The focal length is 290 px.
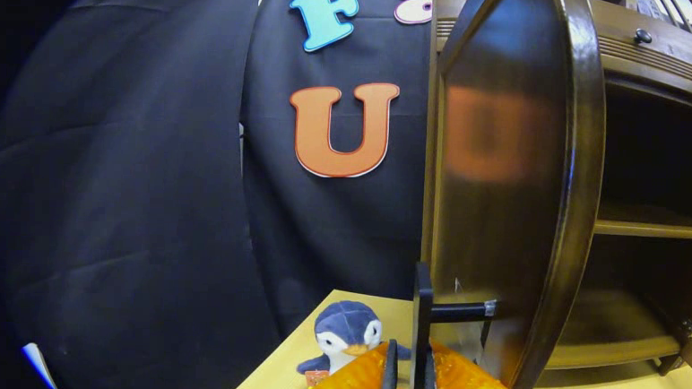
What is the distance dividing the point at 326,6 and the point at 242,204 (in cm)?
71.4

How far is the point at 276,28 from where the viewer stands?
73.7 cm

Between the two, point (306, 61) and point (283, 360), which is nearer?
point (283, 360)

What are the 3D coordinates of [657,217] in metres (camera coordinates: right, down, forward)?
(0.477, 0.029, 0.245)

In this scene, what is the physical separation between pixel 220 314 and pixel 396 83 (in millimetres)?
859

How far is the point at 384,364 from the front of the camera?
101 mm

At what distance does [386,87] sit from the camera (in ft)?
2.336

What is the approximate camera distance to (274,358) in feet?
1.570

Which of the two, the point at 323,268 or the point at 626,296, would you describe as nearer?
the point at 626,296

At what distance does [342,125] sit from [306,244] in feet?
1.337

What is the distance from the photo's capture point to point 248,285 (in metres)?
0.778

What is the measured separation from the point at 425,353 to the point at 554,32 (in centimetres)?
15.5

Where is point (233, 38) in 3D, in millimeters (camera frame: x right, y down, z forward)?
(-347, -486, 645)

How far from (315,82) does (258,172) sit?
33.6cm

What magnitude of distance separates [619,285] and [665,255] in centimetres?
16.7

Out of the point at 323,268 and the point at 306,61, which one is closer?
the point at 306,61

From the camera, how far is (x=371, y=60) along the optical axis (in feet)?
2.362

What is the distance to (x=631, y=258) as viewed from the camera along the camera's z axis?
432 mm

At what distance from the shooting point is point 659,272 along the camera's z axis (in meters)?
0.332

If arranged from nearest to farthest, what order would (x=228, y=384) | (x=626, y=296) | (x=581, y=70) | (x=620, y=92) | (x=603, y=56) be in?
(x=581, y=70)
(x=603, y=56)
(x=620, y=92)
(x=626, y=296)
(x=228, y=384)

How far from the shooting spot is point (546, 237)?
82 mm

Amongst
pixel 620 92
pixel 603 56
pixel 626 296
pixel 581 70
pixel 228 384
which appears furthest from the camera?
pixel 228 384

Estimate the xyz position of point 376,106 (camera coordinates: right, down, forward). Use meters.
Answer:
(0.069, -0.266, 0.729)
